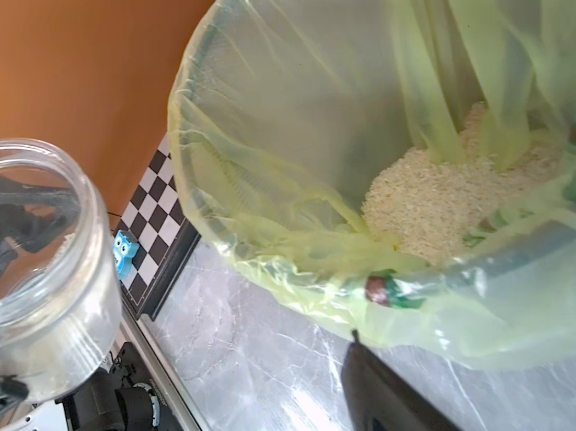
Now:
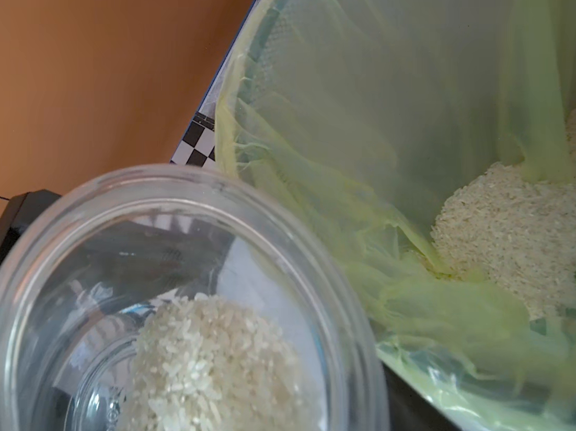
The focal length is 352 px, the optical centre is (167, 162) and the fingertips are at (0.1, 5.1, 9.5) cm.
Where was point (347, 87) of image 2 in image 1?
[277, 86]
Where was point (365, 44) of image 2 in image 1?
[290, 53]
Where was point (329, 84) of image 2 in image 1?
[261, 83]
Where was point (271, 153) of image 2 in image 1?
[206, 137]
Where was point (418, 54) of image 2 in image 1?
[333, 61]
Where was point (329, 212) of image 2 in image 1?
[259, 185]
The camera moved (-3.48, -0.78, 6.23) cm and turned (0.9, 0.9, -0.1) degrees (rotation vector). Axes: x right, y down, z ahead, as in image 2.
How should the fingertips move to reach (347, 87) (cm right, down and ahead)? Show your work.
Same point in image 1: (277, 86)
Lens distortion: small
Corrected for the turn = (277, 86) rotated by (-0.9, -0.9, 0.1) degrees = (271, 92)
Parallax in x = 271 - 347 = -76 px
Pixels from centre = 271 - 167 = 104 px
Depth = (focal length * move right - pixels from centre * move ahead) / parallax = (352 * (-3.48) - 104 * 6.23) / (-76) = (-1224.96 - 647.92) / (-76) = -1872.88 / (-76) = 24.6 cm
Right of the camera ~ 12.6 cm
Down from the camera ~ -4.9 cm
From the fingertips = (right, down, depth) - fingertips = (12.6, -4.9, 24.6) - (0.1, 5.1, 9.5) = (12.5, -10.0, 15.1) cm
Between the fingers? no
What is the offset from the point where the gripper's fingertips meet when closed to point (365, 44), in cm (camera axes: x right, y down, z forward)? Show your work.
Same point in image 1: (290, 53)
Lens distortion: small
Corrected for the turn = (290, 53) rotated by (-0.9, -0.9, 0.1) degrees = (283, 60)
Parallax in x = 283 - 365 = -82 px
Pixels from centre = 283 - 167 = 116 px
Depth = (focal length * move right - pixels from centre * move ahead) / parallax = (352 * (-3.48) - 116 * 6.23) / (-82) = (-1224.96 - 722.68) / (-82) = -1947.64 / (-82) = 23.8 cm
Right of the camera ~ 13.5 cm
Down from the camera ~ -7.5 cm
From the fingertips = (right, down, depth) - fingertips = (13.5, -7.5, 23.8) - (0.1, 5.1, 9.5) = (13.4, -12.6, 14.3) cm
Between the fingers? no
